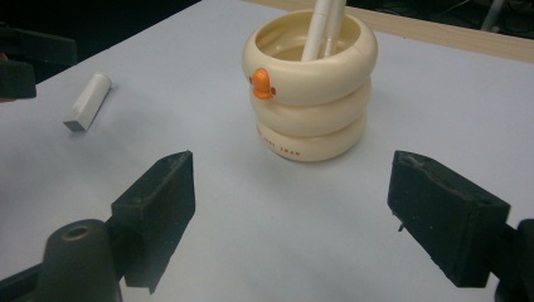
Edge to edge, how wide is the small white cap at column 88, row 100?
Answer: 1 in
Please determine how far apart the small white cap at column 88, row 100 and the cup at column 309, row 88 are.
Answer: 11 in
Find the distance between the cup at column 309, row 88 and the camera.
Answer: 7 in
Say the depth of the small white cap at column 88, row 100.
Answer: 13 in
